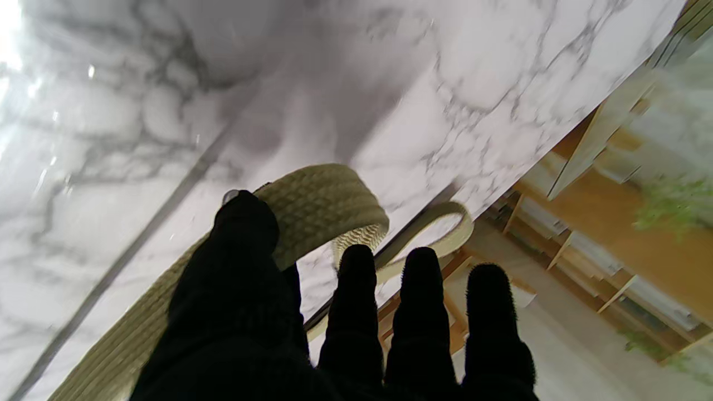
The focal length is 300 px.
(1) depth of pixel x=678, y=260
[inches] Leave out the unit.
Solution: 22.0
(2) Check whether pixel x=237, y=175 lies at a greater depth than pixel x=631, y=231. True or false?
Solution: false
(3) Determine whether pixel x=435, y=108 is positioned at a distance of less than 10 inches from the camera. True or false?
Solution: true
